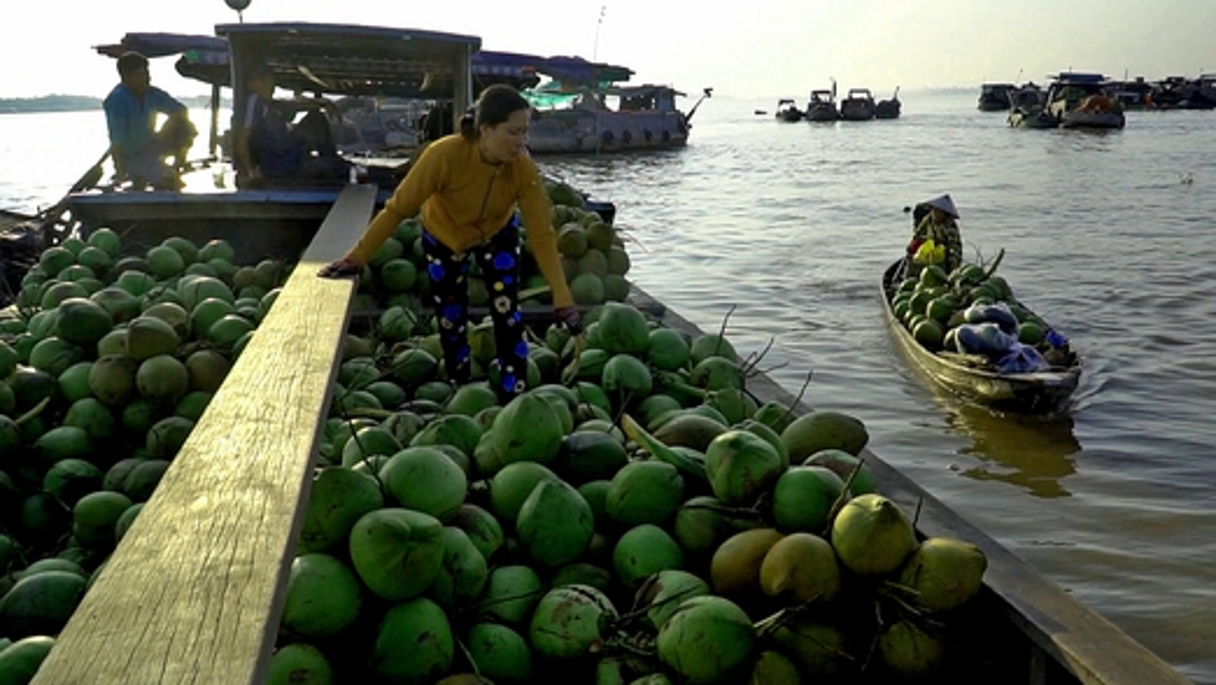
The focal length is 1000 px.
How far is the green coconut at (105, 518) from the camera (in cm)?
290.2
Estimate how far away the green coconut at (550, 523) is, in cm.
253.3
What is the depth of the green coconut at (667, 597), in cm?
238.7
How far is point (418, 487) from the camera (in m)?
2.422
